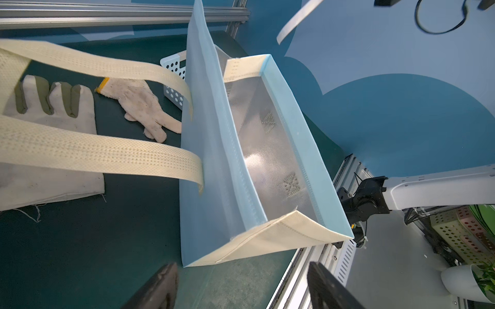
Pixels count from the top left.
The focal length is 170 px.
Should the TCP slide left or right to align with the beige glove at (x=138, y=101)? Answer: left
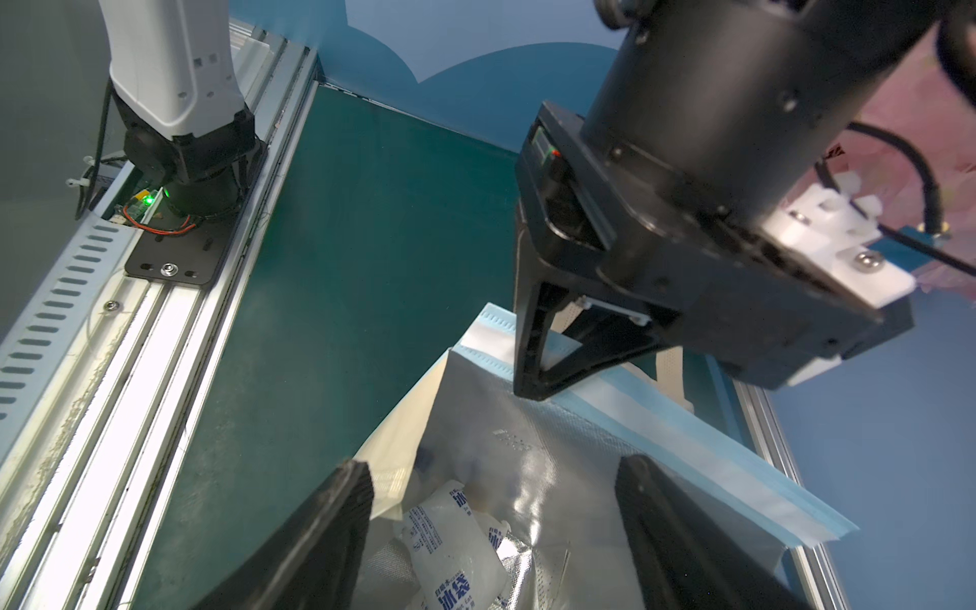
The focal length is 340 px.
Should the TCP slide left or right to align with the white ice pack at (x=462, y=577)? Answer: left
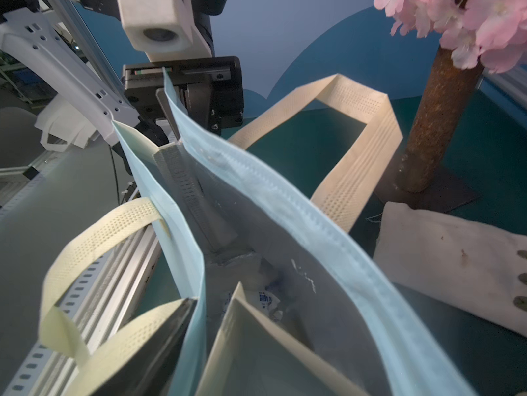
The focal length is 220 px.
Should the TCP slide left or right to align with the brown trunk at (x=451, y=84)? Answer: right
